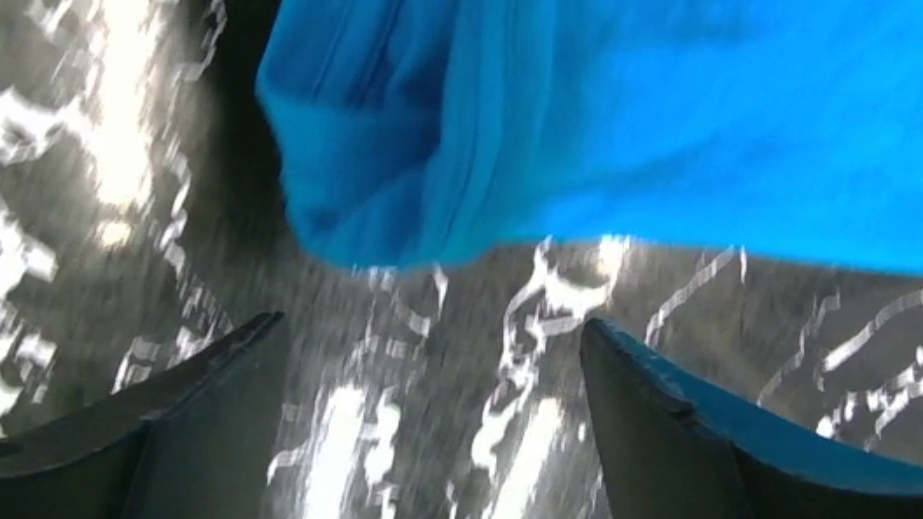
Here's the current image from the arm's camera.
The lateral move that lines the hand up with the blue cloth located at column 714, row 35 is 6 centimetres to the right.
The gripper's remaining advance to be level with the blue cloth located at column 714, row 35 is 4 centimetres.
